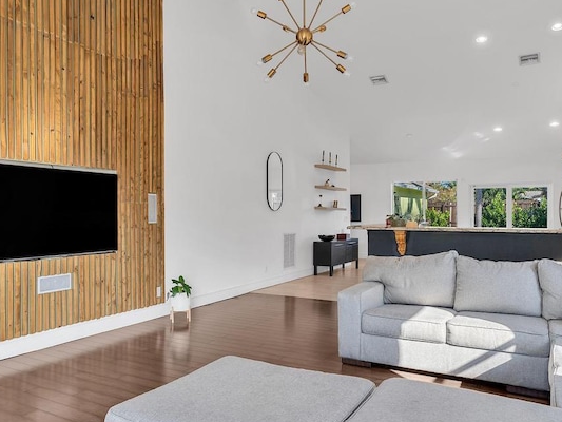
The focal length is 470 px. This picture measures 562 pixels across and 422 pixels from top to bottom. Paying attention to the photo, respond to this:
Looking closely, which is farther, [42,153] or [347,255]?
[347,255]

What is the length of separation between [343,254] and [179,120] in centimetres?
481

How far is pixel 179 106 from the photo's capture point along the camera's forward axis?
5841 millimetres

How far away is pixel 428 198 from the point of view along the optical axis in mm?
12068

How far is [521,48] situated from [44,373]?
271 inches

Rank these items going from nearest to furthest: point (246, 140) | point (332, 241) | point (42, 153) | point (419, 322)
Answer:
point (419, 322) < point (42, 153) < point (246, 140) < point (332, 241)

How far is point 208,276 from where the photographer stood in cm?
630

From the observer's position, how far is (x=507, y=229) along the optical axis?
5437mm

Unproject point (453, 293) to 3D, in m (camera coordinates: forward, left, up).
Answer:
(3.76, -1.39, -0.67)

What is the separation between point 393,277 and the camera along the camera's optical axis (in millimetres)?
3943

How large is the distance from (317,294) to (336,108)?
420 cm

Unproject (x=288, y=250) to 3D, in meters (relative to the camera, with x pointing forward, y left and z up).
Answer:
(8.30, -0.13, -0.71)

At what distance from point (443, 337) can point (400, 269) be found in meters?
0.80

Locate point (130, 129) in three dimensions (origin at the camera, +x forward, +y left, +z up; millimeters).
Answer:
(5114, 1664, 902)

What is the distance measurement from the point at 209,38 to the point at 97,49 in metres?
1.98

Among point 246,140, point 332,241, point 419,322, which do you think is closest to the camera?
point 419,322

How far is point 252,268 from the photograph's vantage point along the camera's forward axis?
23.9 ft

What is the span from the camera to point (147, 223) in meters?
5.34

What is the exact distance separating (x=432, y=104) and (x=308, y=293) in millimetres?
4288

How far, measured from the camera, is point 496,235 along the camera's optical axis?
550 cm

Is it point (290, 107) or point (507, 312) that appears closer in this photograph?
point (507, 312)

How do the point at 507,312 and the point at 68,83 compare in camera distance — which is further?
the point at 68,83

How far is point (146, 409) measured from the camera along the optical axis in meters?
1.79
